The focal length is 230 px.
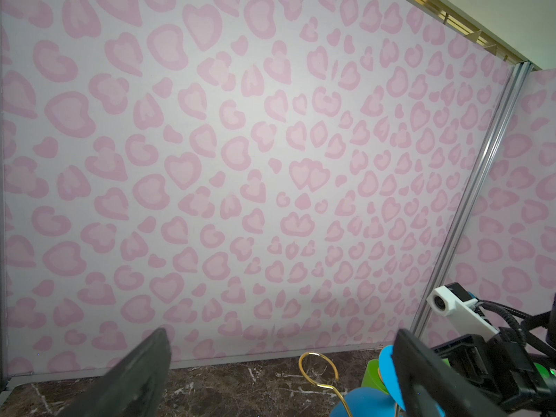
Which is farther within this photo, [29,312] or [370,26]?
[370,26]

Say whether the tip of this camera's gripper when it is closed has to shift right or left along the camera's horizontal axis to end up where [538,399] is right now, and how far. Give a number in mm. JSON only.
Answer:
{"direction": "right", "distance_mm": 258}

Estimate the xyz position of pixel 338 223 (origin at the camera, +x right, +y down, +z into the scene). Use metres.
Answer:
(0.177, 0.041, 0.678)

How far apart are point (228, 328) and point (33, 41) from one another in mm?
670

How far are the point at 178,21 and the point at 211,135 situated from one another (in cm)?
19.7

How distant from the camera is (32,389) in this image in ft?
1.515

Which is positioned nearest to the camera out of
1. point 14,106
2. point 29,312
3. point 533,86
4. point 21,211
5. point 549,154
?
point 14,106

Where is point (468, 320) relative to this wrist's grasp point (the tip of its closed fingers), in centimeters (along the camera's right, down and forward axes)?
(26.5, 9.4, 22.7)

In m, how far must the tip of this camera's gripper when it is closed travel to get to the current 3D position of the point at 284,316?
0.650

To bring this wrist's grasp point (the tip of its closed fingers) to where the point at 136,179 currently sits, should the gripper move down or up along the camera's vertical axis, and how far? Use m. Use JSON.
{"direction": "up", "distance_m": 0.107}

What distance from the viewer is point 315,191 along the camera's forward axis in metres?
0.628

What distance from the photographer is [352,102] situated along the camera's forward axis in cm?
59.9

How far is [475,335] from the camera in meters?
0.293

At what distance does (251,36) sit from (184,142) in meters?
0.248

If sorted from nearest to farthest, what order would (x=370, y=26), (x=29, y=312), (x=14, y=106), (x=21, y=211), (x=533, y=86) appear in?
(x=14, y=106) → (x=21, y=211) → (x=29, y=312) → (x=370, y=26) → (x=533, y=86)

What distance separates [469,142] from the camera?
755mm

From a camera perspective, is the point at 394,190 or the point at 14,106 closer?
the point at 14,106

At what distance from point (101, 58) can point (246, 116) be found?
0.884 feet

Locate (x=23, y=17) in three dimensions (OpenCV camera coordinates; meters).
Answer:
(-0.399, -0.281, 0.366)

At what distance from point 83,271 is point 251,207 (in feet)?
1.217

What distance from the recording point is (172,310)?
1.880 feet

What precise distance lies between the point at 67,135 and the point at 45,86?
0.077 metres

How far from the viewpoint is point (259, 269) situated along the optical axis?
2.056 feet

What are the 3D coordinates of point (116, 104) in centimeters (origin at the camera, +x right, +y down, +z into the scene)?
(-30.0, -18.2, 43.5)

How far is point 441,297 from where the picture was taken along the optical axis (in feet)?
1.127

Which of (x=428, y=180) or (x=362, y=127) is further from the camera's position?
(x=428, y=180)

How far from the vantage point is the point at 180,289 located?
0.567 m
